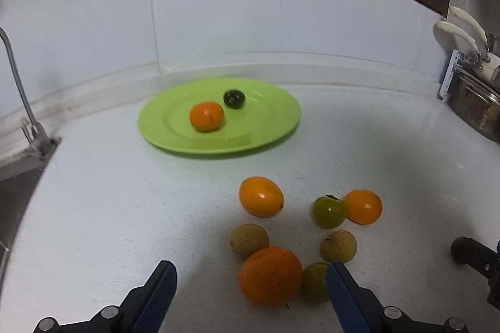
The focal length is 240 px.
### If a depth cutoff kept only the closer of the dark round fruit seen at (234,97) and the orange seen at (269,277), would the dark round fruit seen at (234,97) be cut out?
yes

### When painting this scene from back to front, would the dark round fruit seen at (234,97) be painted before the orange seen at (269,277)?
yes

